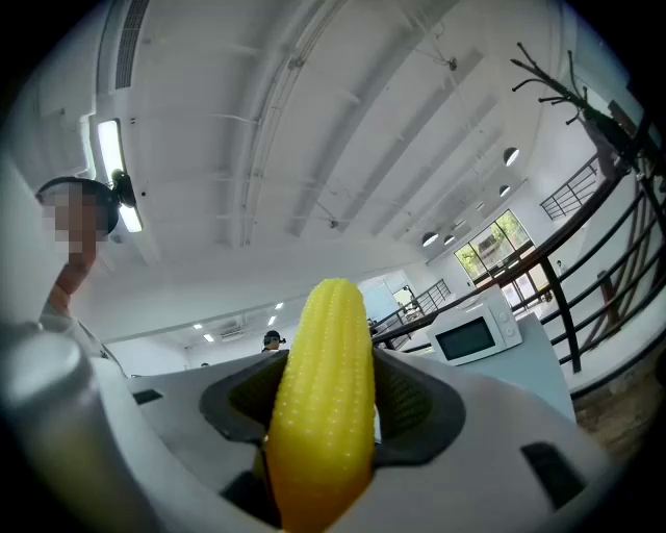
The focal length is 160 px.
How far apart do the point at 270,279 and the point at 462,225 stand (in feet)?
25.255

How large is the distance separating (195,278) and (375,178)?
162.03 inches

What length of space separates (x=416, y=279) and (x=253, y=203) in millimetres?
6107

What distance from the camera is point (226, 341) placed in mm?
5248

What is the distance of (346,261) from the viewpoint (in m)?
4.005

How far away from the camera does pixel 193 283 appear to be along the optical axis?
203.3 centimetres

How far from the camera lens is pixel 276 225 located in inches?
118.94

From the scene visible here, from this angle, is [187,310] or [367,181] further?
[367,181]

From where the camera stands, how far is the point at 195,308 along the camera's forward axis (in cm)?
190.2

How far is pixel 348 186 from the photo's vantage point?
10.558 ft

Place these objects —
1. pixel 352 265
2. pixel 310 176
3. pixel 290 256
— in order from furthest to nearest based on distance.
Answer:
pixel 352 265, pixel 290 256, pixel 310 176

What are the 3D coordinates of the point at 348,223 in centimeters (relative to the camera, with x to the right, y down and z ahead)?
(44.4, -125.3, 417.7)

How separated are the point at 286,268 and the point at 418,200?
181.17 inches

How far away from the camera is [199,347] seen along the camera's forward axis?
4584mm

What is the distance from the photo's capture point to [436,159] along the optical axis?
3.270 m

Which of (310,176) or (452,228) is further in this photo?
(452,228)

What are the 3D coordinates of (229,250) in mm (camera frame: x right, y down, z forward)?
(-1893, -347, 2595)

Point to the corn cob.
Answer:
(325, 396)
